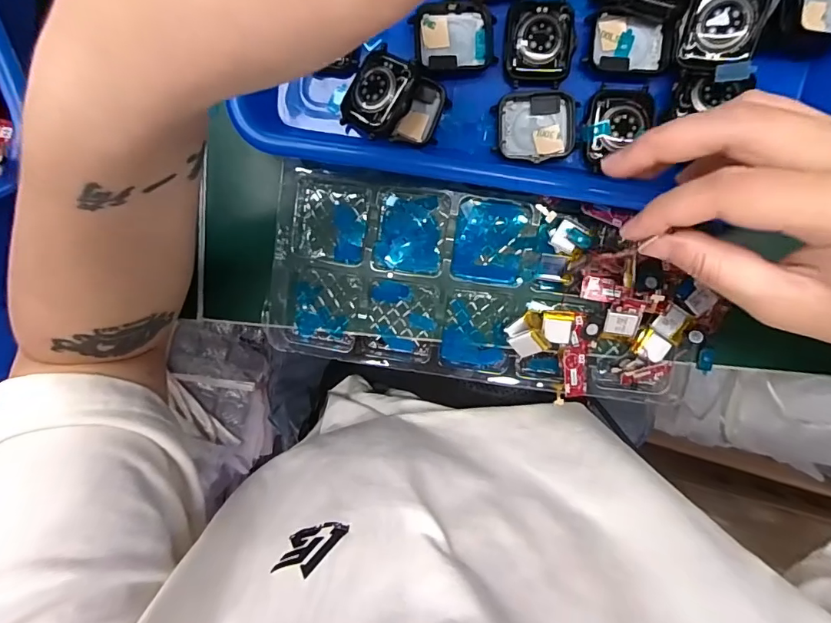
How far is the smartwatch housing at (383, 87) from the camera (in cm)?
25.7
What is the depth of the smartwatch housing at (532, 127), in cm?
26.2
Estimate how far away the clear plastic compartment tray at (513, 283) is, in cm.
28.5
